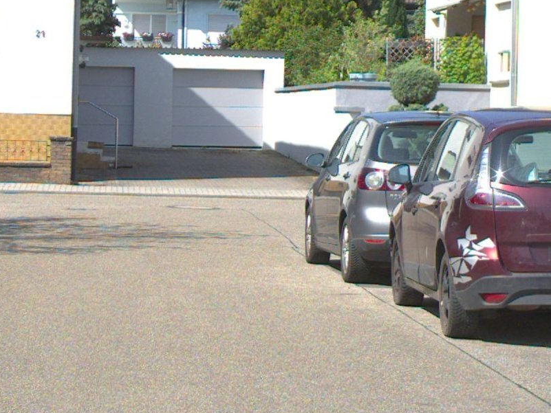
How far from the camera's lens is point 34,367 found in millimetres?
13859

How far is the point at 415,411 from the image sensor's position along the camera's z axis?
1217cm

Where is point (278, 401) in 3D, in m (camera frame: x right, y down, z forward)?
(0.02, 1.01, 12.34)

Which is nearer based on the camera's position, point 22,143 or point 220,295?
point 220,295

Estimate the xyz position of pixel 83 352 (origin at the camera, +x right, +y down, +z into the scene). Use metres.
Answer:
(-1.19, 0.90, 14.57)

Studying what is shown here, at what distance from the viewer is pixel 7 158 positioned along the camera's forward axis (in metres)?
42.0

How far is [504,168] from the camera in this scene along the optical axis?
16.3m

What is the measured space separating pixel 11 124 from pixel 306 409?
32435mm

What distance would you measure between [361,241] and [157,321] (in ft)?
17.7

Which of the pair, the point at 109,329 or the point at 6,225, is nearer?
the point at 109,329

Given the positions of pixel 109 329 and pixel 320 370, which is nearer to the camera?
pixel 320 370

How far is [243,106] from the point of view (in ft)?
209

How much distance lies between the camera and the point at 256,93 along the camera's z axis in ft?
209

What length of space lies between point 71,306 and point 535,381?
5.03m

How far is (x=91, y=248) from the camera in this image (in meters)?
25.0

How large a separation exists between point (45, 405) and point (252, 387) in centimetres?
140

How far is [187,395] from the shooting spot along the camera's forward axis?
12.4 m

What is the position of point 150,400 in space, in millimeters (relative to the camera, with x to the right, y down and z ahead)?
(-654, 1007, 12339)

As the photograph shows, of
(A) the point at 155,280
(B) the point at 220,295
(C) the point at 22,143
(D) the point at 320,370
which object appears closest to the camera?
(D) the point at 320,370

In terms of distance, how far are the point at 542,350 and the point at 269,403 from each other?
3.97m

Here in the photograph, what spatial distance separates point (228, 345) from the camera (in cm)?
1514

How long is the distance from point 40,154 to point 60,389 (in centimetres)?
3164

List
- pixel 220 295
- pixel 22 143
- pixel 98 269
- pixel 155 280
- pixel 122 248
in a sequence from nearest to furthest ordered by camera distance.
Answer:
pixel 220 295 → pixel 155 280 → pixel 98 269 → pixel 122 248 → pixel 22 143
